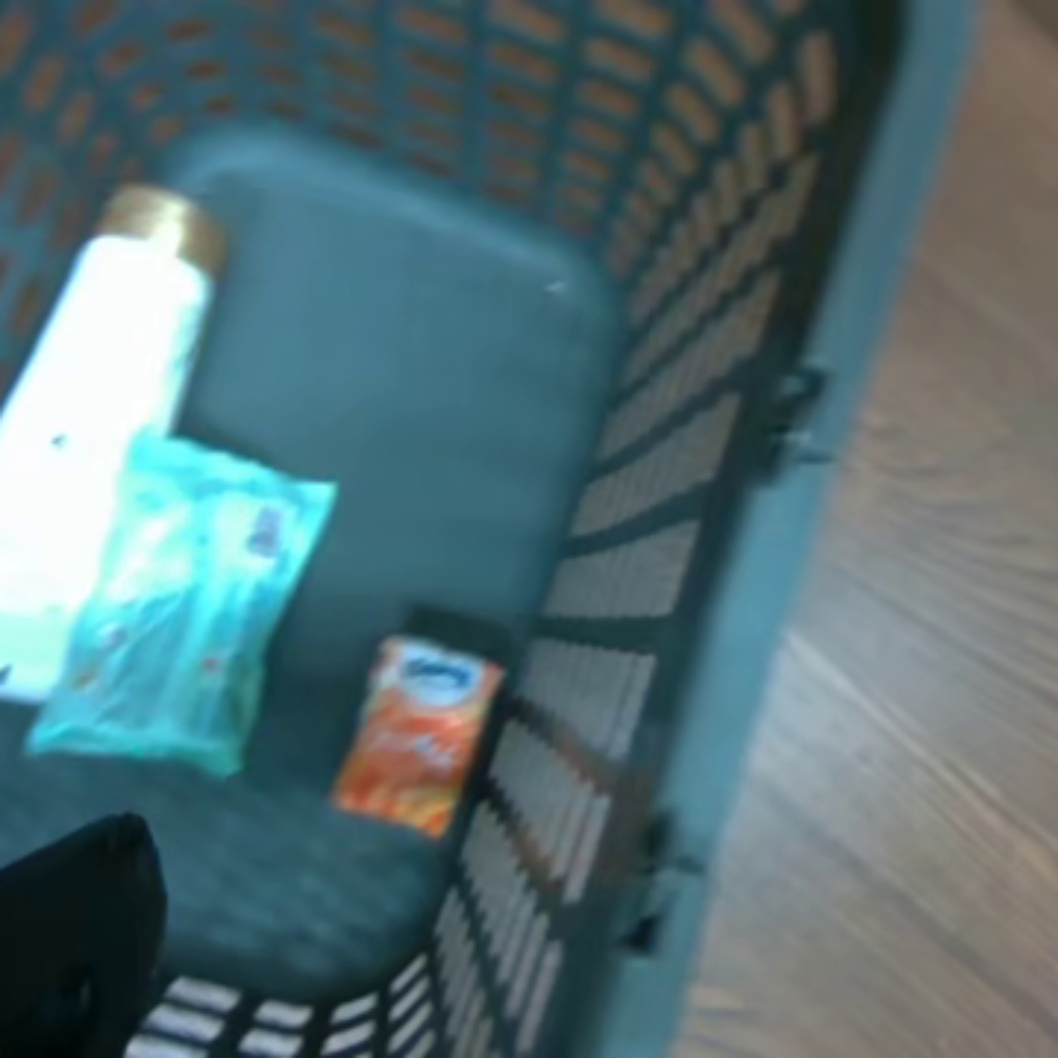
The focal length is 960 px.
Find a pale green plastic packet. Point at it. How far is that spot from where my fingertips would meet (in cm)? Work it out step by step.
Where the fingertips would meet: pixel (643, 869), depth ≈ 9.5 cm
Pale green plastic packet: pixel (157, 695), depth ≈ 37.6 cm
Forward = object depth - fingertip depth = 37.6 - 9.5 = 28.1 cm
Right of the fingertips ≈ -19.5 cm
Down from the fingertips ≈ 3.1 cm
Distance = √(forward² + right² + down²) = √(28.1² + (-19.5)² + 3.1²) = 34.3 cm
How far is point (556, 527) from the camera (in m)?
0.443
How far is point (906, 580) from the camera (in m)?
0.505
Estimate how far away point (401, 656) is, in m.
0.397
